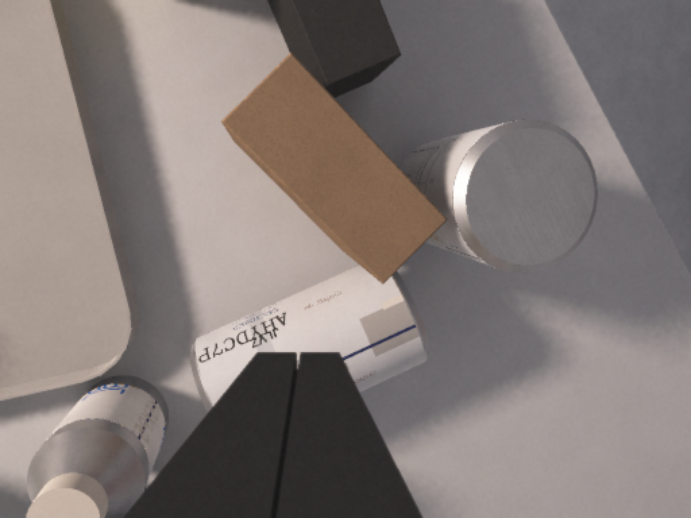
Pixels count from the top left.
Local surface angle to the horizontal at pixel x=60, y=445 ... 57 degrees
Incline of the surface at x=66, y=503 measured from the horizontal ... 0 degrees
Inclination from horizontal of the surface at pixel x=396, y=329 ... 1 degree
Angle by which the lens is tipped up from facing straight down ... 11 degrees
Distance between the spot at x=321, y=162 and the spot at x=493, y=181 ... 0.07 m
